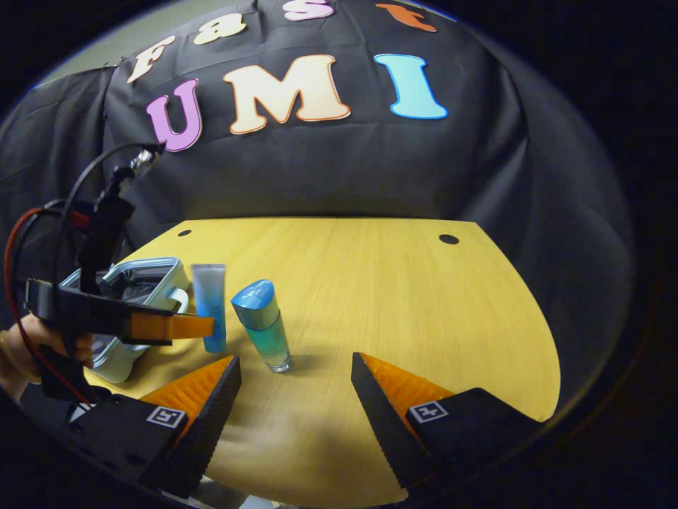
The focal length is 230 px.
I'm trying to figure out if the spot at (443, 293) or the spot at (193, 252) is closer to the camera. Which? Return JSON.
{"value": "spot at (443, 293)"}

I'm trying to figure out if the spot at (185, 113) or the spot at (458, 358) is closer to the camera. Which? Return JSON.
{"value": "spot at (458, 358)"}

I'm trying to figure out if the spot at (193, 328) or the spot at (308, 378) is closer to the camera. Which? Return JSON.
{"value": "spot at (193, 328)"}

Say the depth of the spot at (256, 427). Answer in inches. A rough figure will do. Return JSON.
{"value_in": 7}

